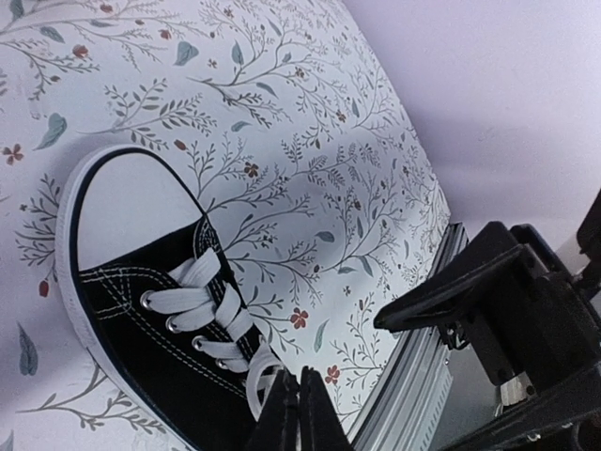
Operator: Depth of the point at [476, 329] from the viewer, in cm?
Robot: Somewhere near 15.8 cm.
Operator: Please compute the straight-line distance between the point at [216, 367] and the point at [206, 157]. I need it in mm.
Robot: My estimate is 143 mm.
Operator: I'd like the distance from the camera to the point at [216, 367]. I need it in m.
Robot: About 0.150 m from the camera.
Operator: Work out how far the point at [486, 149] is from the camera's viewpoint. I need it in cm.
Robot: Approximately 56.0 cm.
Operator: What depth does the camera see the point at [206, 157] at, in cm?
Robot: Looks like 22.2 cm.
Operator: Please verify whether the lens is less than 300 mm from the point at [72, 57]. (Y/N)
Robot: Y.
